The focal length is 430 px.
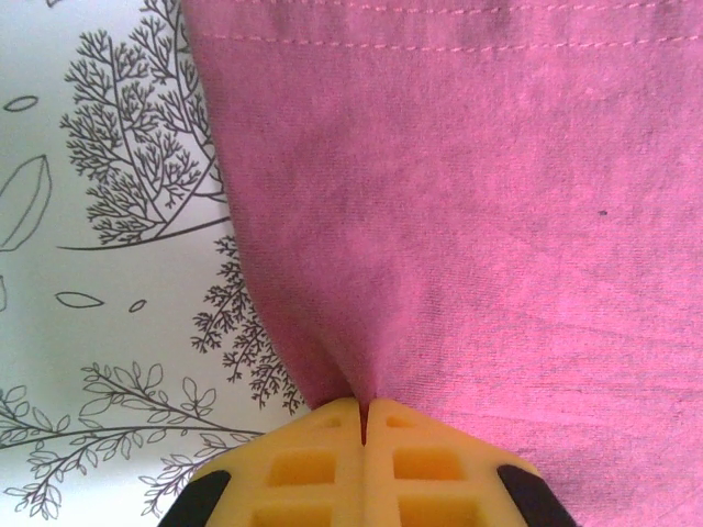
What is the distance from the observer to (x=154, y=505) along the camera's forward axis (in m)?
0.10

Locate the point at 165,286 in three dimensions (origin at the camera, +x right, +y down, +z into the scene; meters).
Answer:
(-0.038, 0.004, 0.086)

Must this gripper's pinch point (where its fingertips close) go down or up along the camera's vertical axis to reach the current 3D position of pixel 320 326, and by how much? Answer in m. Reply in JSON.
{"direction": "up", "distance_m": 0.022}

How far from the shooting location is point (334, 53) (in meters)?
0.08

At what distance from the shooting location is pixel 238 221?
0.08 m

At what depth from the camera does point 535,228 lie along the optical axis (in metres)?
0.09

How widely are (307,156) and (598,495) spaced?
107 millimetres

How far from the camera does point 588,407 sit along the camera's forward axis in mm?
98

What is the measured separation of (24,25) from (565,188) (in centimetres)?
10.5

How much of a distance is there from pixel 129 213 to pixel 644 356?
0.12m

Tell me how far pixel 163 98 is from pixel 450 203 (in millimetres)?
58

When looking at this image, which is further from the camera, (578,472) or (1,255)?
(578,472)

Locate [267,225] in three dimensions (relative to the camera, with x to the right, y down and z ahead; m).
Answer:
(-0.017, -0.007, 0.082)

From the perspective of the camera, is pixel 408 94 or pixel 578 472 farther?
pixel 578 472

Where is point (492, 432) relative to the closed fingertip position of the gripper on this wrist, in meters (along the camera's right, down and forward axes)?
(0.029, 0.004, 0.002)

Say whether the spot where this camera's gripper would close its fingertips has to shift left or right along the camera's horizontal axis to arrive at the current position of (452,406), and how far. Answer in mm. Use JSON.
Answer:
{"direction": "right", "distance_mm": 19}

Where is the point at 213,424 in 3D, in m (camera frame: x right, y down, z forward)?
(-0.031, 0.035, 0.093)

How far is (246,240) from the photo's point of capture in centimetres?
8.3

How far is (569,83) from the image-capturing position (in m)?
0.08

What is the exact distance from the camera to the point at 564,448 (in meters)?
0.10

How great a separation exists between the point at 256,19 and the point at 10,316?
75mm

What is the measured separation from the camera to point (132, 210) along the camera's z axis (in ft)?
0.27

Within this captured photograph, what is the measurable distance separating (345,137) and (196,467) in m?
0.08

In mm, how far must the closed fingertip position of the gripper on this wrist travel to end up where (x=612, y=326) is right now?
59
